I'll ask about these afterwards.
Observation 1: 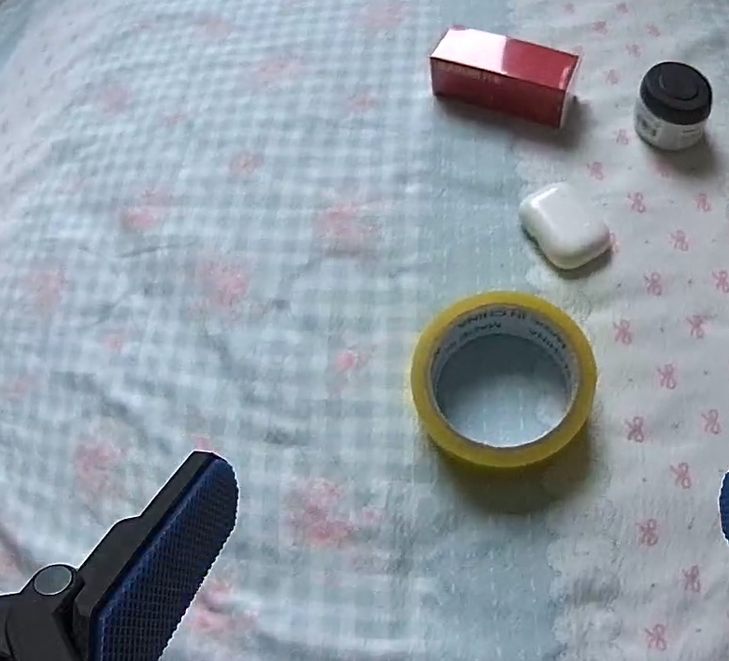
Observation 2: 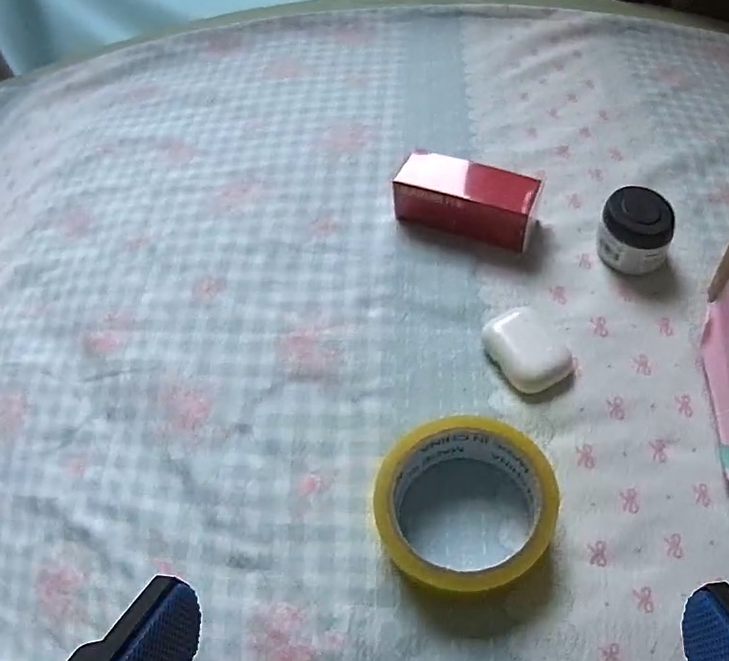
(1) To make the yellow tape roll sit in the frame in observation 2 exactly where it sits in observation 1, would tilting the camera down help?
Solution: yes
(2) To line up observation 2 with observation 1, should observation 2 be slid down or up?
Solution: up
